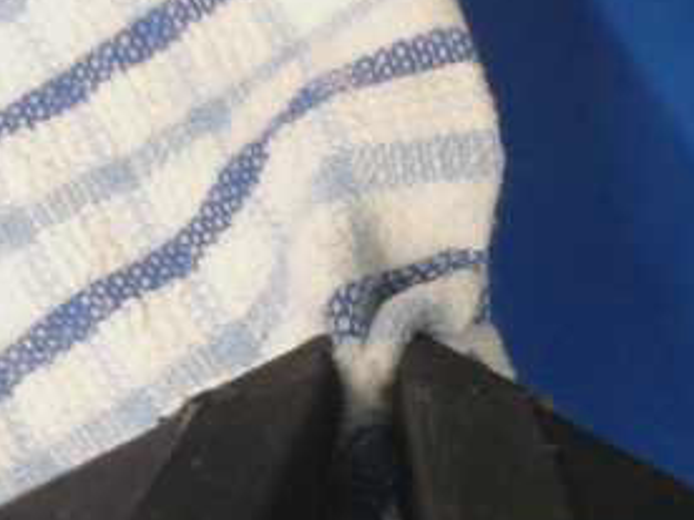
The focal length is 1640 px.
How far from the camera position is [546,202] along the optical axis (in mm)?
240

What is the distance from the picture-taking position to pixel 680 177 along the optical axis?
0.243 metres

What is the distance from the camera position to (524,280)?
0.235m

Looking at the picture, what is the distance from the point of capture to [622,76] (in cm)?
24.8

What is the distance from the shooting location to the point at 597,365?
23.1 cm

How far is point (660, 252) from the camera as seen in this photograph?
238 millimetres
